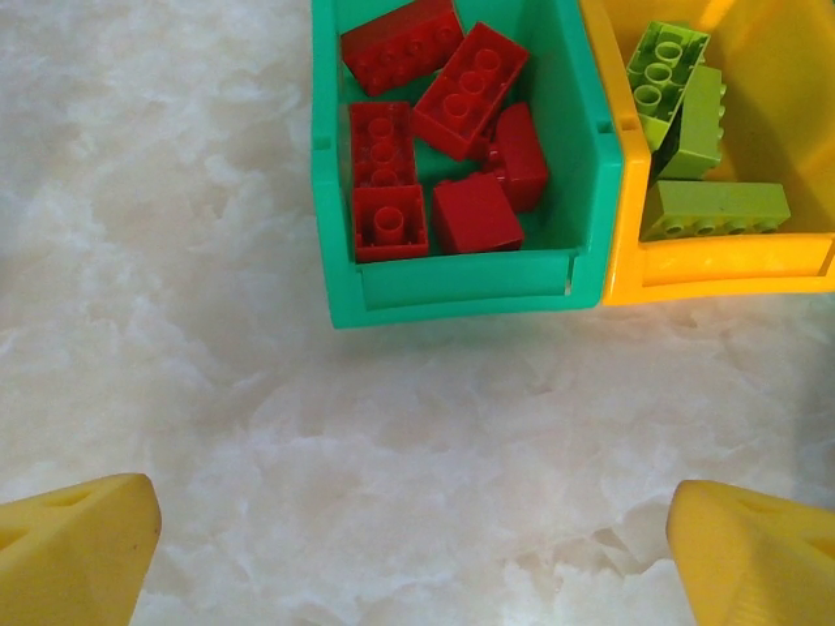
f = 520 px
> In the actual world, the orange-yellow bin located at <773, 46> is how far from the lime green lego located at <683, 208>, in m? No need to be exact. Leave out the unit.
0.11
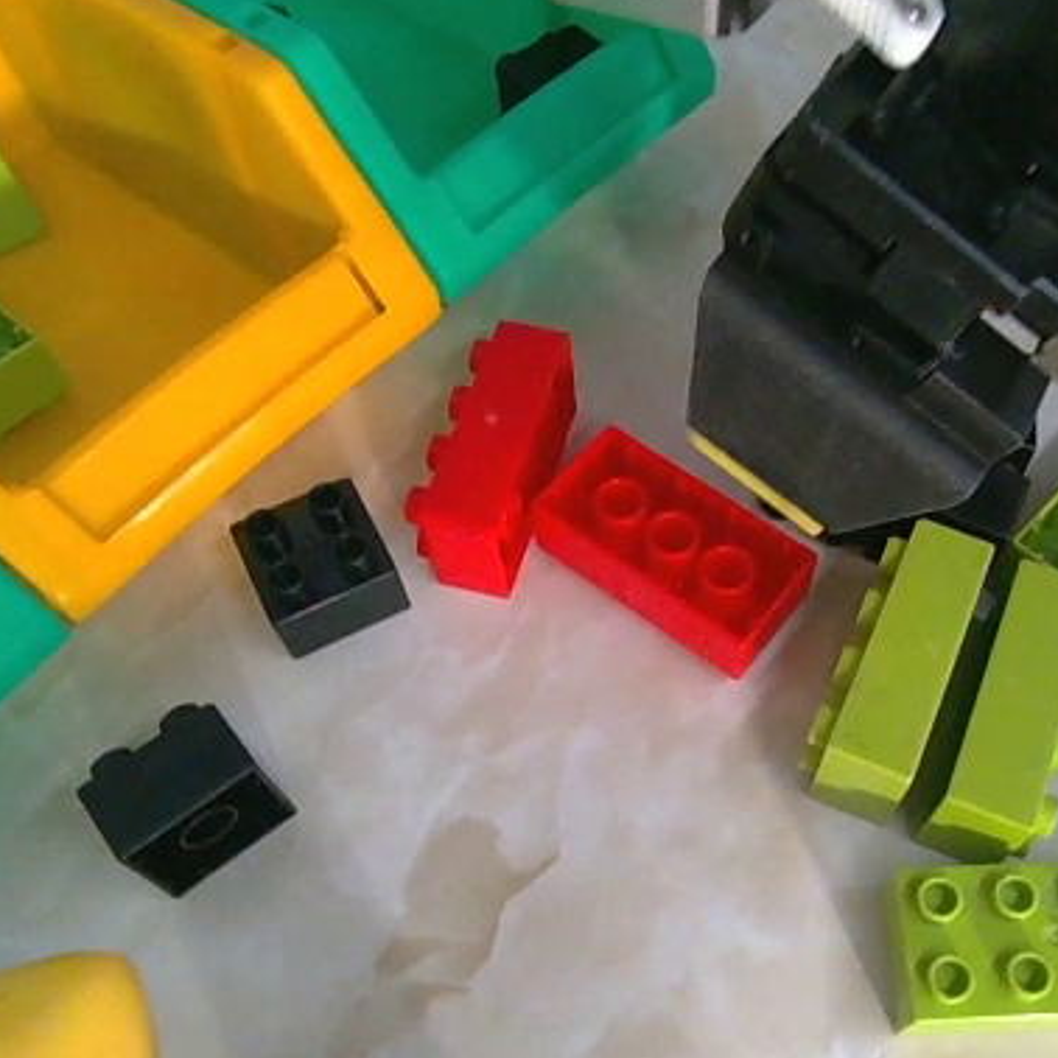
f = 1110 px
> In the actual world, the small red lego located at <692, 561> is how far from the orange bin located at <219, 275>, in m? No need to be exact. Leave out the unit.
0.18
